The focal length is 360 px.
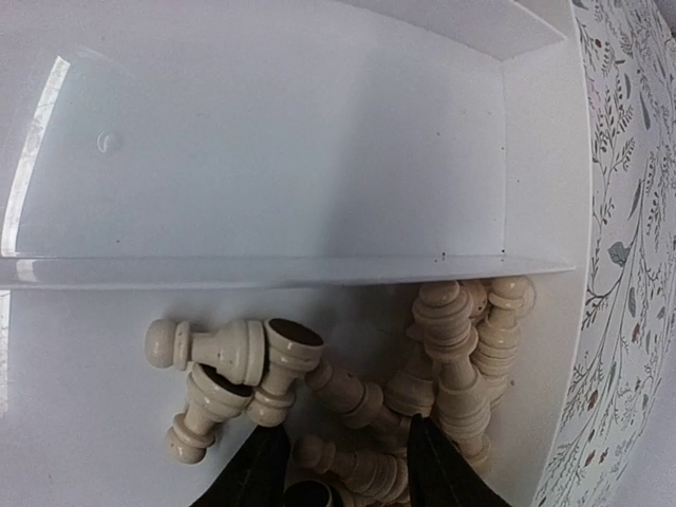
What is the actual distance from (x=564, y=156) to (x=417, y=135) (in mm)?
51

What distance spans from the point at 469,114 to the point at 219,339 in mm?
106

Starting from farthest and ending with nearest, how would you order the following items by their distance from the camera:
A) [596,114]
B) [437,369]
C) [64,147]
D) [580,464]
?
[580,464]
[596,114]
[437,369]
[64,147]

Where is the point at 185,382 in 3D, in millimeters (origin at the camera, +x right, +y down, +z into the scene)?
(-40, 34, 84)

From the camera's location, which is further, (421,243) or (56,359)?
(421,243)

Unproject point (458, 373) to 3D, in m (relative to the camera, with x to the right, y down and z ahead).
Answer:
(0.034, 0.035, 0.095)

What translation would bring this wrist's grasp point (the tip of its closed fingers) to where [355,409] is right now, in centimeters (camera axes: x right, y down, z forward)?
(0.3, -0.9, -0.1)

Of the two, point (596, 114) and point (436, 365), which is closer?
point (436, 365)

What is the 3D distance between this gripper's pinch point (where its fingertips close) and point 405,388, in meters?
0.022

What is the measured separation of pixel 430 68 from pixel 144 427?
13.8 centimetres

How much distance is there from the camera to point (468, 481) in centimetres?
6.0

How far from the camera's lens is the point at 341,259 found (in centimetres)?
9.8

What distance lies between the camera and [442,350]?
0.095 metres

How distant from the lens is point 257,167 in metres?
0.086

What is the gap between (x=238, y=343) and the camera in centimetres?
7.7

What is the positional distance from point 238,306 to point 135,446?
0.168 feet

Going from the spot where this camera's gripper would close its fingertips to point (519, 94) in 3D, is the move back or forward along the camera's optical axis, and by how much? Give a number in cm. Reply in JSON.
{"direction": "forward", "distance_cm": 2.1}

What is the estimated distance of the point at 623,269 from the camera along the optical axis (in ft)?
0.606

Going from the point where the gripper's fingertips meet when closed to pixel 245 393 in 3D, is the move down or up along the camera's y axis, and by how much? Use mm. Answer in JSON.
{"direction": "up", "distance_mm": 19}

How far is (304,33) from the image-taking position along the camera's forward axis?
0.286ft

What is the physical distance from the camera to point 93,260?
71mm

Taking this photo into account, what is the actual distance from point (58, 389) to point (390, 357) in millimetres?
97

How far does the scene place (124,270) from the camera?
73 millimetres

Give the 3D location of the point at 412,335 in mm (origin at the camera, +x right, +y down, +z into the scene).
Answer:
(22, 26, 106)

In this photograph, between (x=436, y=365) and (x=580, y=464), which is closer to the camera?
(x=436, y=365)

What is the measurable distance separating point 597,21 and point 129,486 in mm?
334

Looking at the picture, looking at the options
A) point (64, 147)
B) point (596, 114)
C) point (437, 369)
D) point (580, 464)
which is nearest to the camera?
point (64, 147)
